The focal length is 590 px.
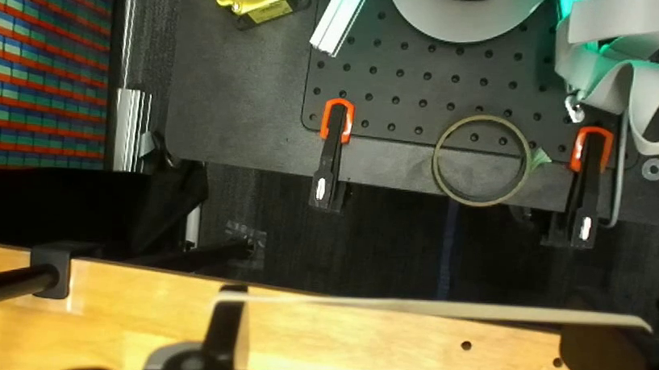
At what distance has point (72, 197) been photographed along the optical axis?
48.11 inches

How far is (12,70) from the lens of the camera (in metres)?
1.135

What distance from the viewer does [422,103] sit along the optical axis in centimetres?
57.0

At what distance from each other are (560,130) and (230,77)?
0.320m

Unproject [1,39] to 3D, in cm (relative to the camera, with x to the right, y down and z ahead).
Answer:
(-61.5, -27.4, 109.7)

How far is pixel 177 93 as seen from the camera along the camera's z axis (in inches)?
24.62

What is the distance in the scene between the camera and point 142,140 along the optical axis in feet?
5.331

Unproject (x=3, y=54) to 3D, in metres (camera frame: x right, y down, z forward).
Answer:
(-0.619, -0.248, 1.110)

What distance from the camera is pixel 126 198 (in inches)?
57.65

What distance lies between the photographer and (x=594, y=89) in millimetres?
500

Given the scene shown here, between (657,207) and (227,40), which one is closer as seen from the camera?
(657,207)

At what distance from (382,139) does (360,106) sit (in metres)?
0.039

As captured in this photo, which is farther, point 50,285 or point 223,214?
point 223,214

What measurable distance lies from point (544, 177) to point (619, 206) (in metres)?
0.068

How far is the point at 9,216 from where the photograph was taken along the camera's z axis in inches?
40.23

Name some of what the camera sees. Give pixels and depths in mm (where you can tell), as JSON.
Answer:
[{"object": "pale rubber band", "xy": [485, 312]}, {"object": "tape roll", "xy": [439, 164], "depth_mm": 570}, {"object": "black stand", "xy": [252, 93], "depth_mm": 608}]

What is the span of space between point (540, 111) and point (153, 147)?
50.12 inches

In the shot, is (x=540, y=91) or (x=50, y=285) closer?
(x=540, y=91)
